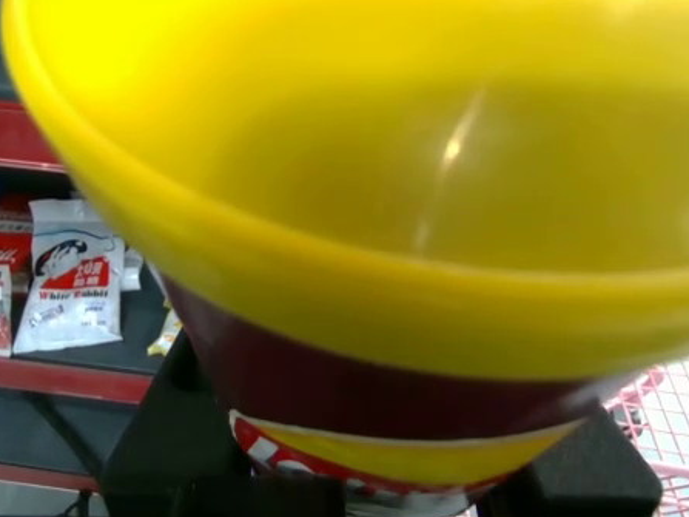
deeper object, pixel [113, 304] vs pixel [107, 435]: pixel [107, 435]
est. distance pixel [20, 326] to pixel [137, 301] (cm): 15
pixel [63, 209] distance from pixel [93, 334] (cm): 19
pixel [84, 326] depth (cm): 64
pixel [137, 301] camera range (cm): 68
